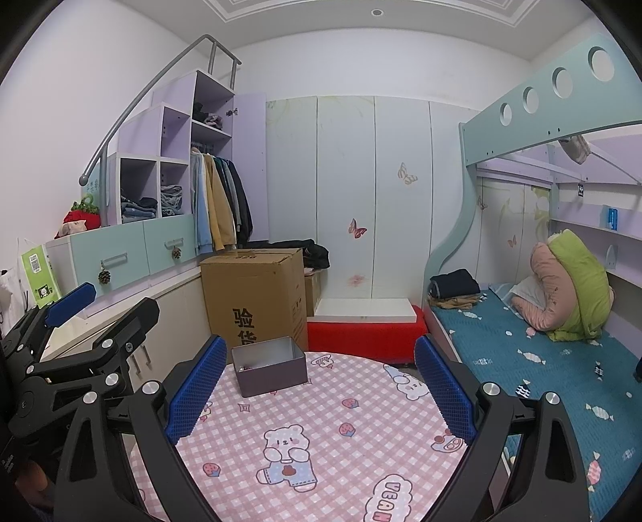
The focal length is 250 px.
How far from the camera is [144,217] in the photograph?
0.876 meters

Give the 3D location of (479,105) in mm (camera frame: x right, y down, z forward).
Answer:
(1208, -1254, 1306)

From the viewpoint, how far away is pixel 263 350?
53.5 cm

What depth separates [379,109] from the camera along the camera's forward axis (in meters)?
1.450

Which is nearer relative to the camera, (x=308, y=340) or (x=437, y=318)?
(x=437, y=318)

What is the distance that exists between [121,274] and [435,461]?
1.114m

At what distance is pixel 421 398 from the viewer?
1.344 ft

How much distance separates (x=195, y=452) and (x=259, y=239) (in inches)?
61.38

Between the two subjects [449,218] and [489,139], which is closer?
[489,139]

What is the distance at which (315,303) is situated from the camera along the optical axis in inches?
64.15

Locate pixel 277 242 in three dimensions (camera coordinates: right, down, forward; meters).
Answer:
(-0.302, -0.184, 1.674)

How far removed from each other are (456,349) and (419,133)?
1400mm

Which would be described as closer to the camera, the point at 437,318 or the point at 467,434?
the point at 467,434

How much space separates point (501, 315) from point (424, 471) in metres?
1.387

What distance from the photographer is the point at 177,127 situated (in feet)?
3.553

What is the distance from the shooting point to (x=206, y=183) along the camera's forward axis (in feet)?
3.954

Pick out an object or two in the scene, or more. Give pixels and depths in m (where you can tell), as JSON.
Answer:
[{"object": "round table", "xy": [321, 421], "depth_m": 0.380}, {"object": "bunk bed", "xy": [541, 361]}, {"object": "tall cardboard box", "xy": [257, 297], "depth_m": 1.098}, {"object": "small grey open box", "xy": [269, 370], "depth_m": 0.447}, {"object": "red bench", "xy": [363, 329], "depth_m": 1.462}]

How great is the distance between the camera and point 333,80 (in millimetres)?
1437
